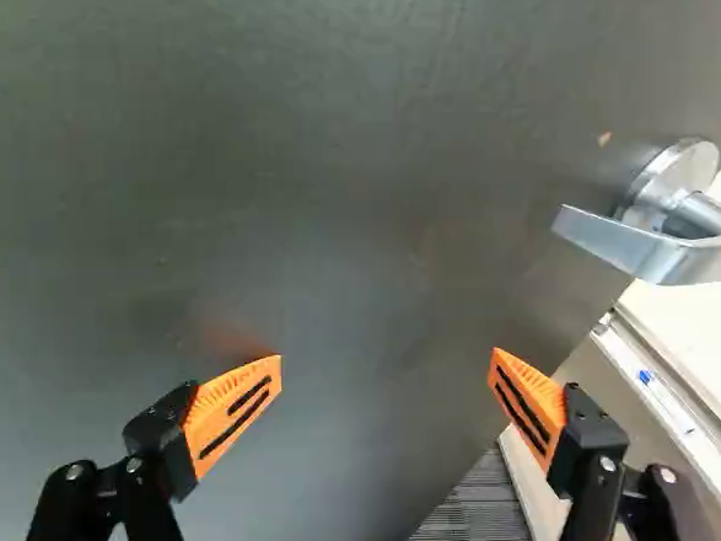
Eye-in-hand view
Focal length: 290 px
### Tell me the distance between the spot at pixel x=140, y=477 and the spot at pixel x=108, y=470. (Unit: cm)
Around 1.7 centimetres.

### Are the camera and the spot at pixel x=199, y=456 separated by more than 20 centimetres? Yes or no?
no

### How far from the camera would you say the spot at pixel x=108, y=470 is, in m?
Around 0.101 metres.

